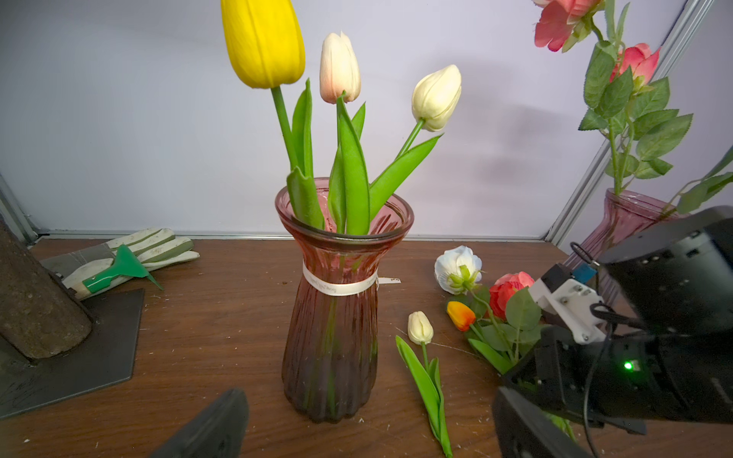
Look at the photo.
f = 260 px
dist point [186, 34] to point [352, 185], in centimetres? Looks like 38.5 centimetres.
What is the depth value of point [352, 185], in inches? It's roughly 7.5 inches from the lens.
